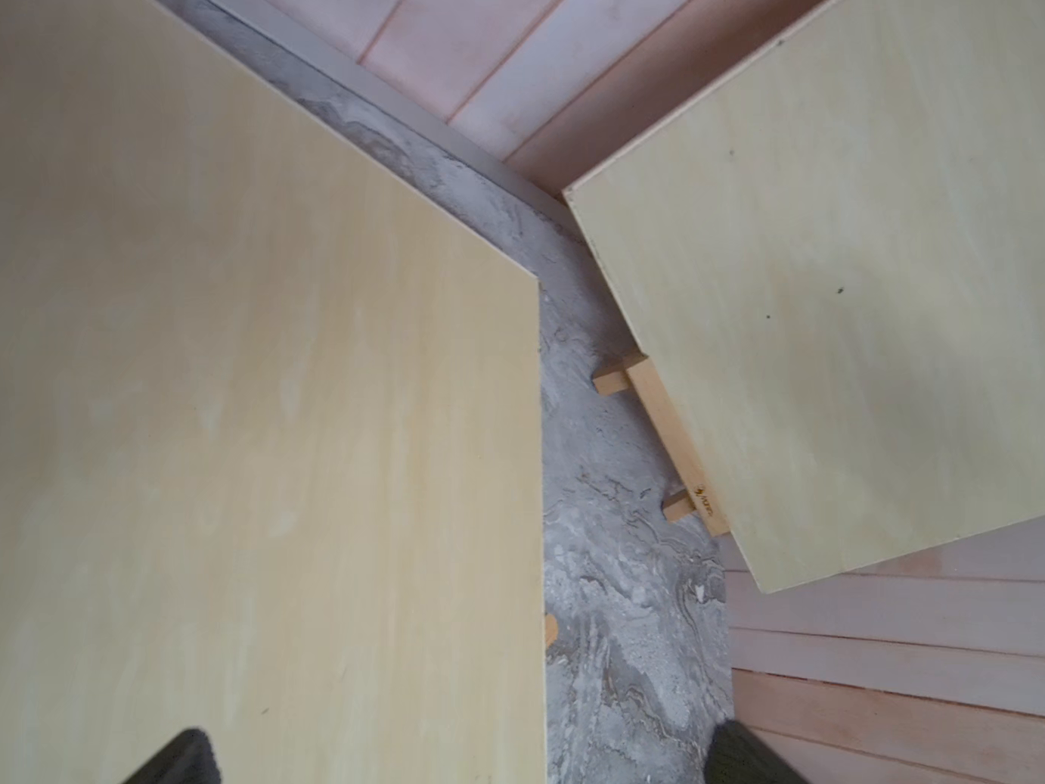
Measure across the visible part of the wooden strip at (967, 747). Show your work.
Physical size: about 6.4 cm
Edge pixels: (962, 774), (975, 708)
Size in pixels = sqrt((975 - 962)^2 + (774 - 708)^2) = 67 px
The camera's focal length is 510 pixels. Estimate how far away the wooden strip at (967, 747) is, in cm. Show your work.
Distance from the camera = focal length * physical size / size in pixels = 510 * 6.4 / 67 = 48.7 cm
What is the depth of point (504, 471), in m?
0.300
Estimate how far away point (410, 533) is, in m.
0.242
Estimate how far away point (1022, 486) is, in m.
0.418
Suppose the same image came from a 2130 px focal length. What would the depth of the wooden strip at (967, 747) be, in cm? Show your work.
Distance from the camera = focal length * physical size / size in pixels = 2130 * 6.4 / 67 = 203.5 cm
